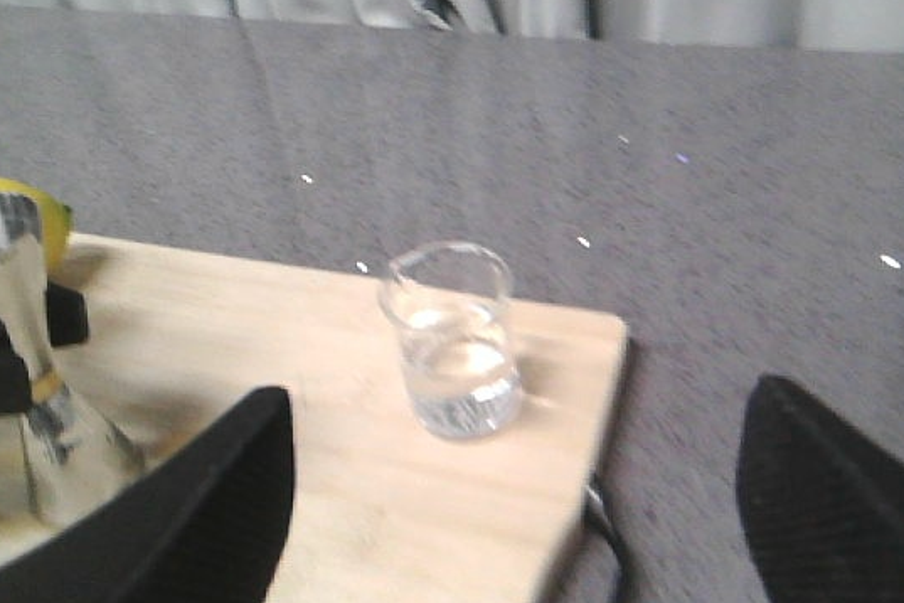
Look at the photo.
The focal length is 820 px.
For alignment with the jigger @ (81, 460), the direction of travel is left.
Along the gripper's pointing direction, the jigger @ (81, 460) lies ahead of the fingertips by 148 millimeters.
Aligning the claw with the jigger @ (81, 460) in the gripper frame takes 156 millimeters to the left and 113 millimeters down.
